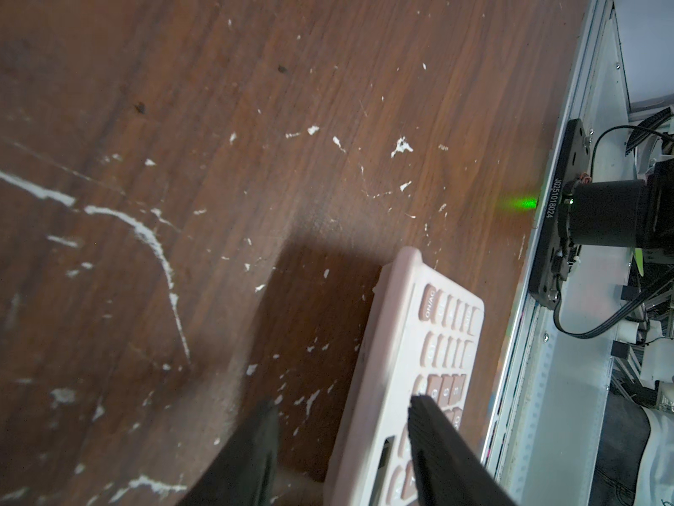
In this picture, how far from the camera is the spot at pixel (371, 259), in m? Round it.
Approx. 0.15m.
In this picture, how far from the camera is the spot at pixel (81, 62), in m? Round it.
Approx. 0.08m.
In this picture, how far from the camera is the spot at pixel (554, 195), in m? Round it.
Approx. 0.30m.
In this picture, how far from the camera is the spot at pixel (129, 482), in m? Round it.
Approx. 0.09m.
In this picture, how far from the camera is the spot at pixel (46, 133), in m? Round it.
Approx. 0.07m.
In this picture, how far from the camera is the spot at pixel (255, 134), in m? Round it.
Approx. 0.11m.
